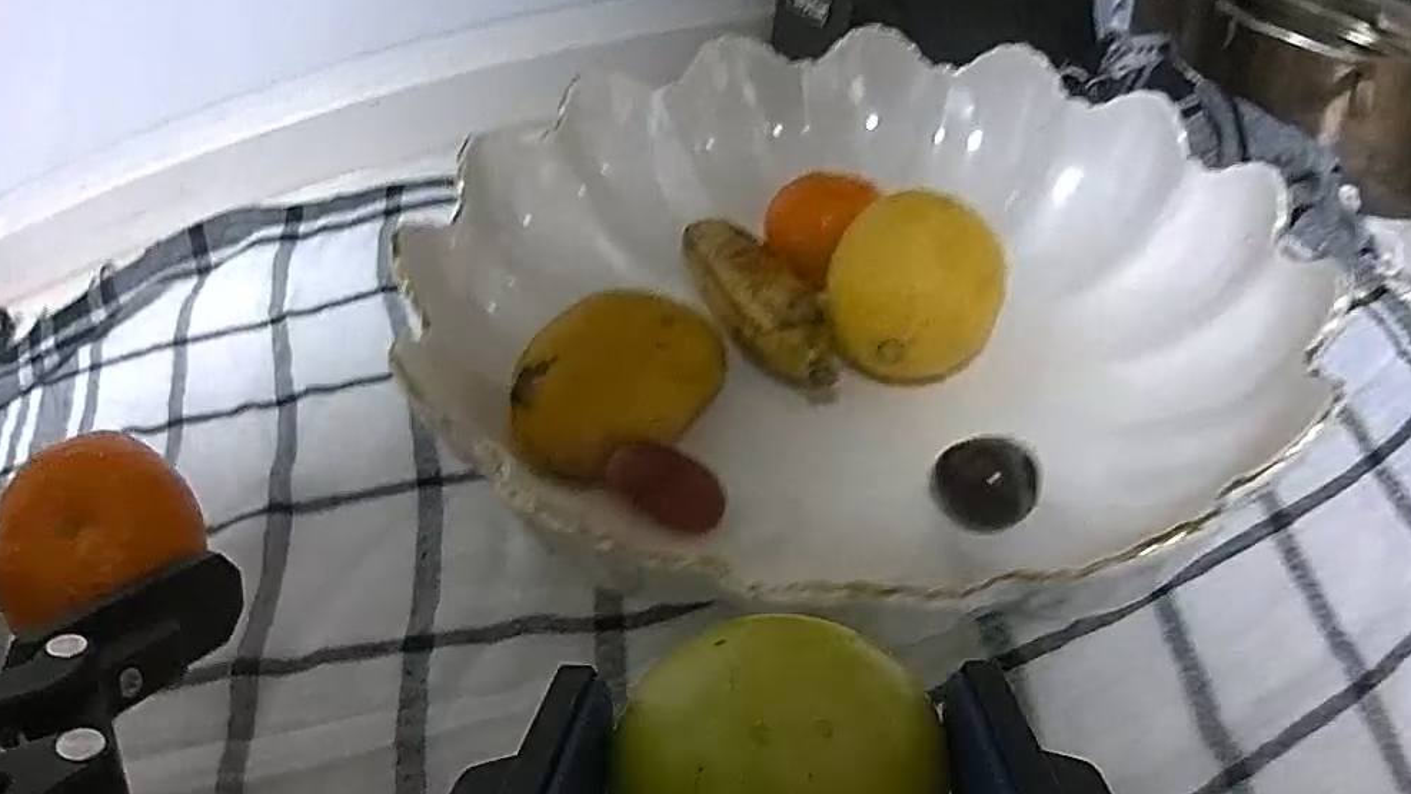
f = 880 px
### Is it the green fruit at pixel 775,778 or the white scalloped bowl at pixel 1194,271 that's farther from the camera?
Of the green fruit at pixel 775,778 and the white scalloped bowl at pixel 1194,271, the more distant from the viewpoint is the white scalloped bowl.

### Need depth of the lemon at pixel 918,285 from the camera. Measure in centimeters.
The estimated depth of the lemon at pixel 918,285 from the camera is 25.3 centimeters.

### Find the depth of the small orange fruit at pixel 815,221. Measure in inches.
The small orange fruit at pixel 815,221 lies at roughly 11.7 inches from the camera.

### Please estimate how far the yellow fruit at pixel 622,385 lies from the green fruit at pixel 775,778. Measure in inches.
The actual distance between the yellow fruit at pixel 622,385 and the green fruit at pixel 775,778 is close to 6.0 inches.

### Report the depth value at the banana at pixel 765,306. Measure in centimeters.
In this image, the depth of the banana at pixel 765,306 is roughly 27.0 centimeters.

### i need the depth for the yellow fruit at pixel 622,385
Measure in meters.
Relative to the camera, the yellow fruit at pixel 622,385 sits at a depth of 0.233 meters.

